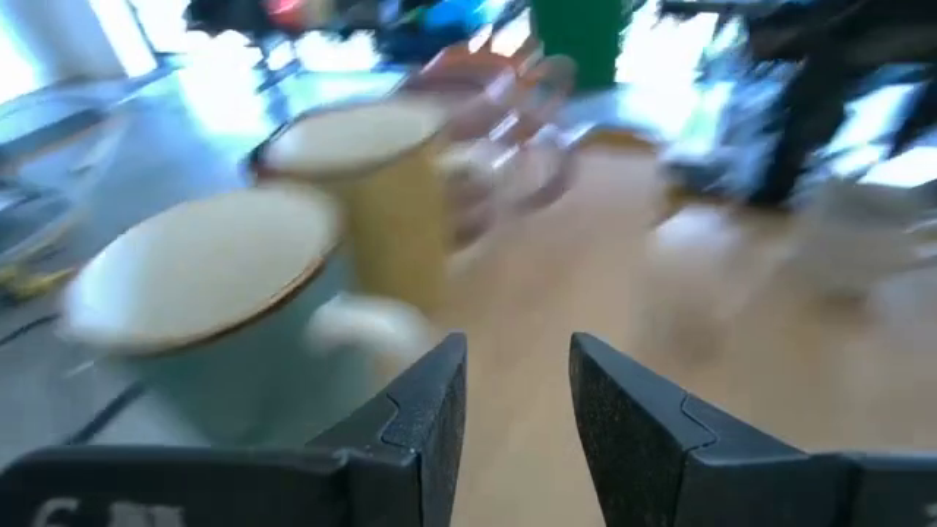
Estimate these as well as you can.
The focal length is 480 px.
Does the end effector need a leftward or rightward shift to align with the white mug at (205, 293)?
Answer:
Left.
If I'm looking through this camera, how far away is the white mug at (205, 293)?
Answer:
16.8 centimetres.
